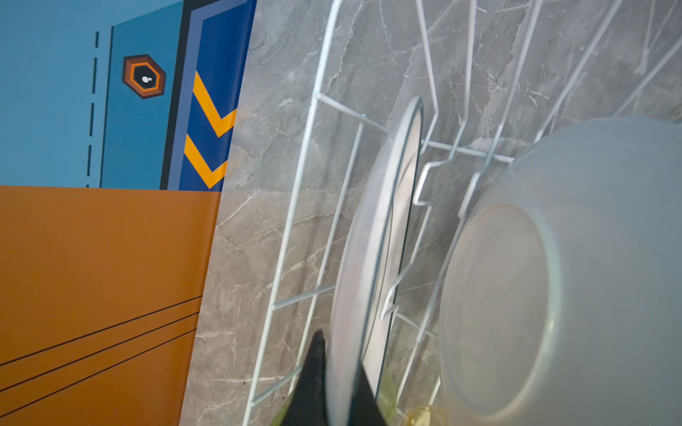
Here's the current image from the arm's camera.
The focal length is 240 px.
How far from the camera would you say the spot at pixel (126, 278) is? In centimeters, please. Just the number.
35.2
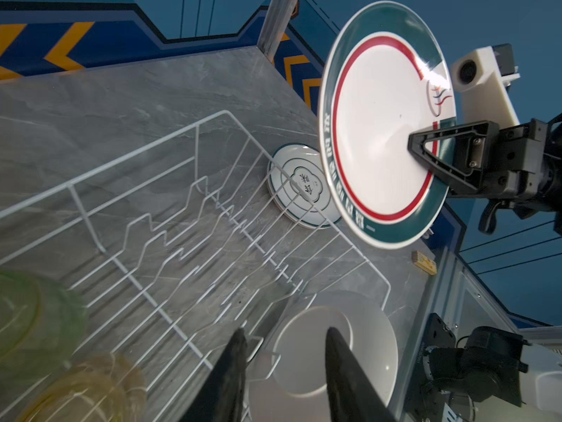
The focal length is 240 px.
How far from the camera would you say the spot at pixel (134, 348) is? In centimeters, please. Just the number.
27.6
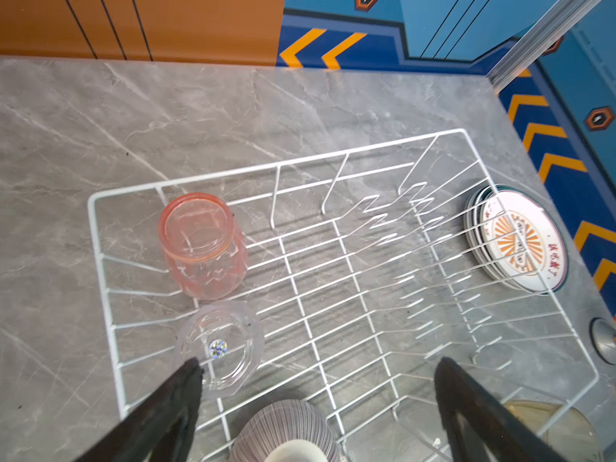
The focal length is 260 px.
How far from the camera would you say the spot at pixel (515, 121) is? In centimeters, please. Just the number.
64.5
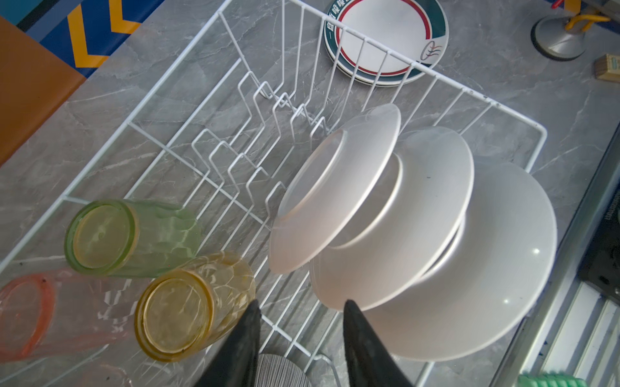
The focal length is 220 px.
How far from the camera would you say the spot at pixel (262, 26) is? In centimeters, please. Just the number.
36.8
